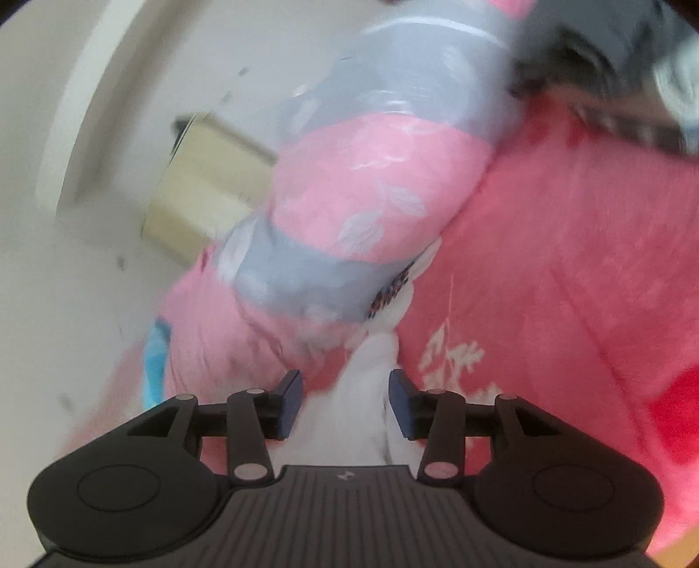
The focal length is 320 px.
Input: From the camera, how far is the spot at (441, 102), in centimetres? Tell me briefly.
Output: From the lens, the spot at (441, 102) is about 32.5 centimeters away.
Input: From the camera, how far is the spot at (211, 310), in centimetres? Tell me briefly.
Output: From the lens, the spot at (211, 310) is about 51.6 centimeters away.
Input: From the camera, how far is the spot at (511, 338), in centimetres? Tell me briefly.
Output: From the lens, the spot at (511, 338) is about 21.5 centimeters away.
Input: From the camera, how far is the spot at (340, 491), in centimetres? Tell me briefly.
Output: From the lens, the spot at (340, 491) is about 5.3 centimeters away.
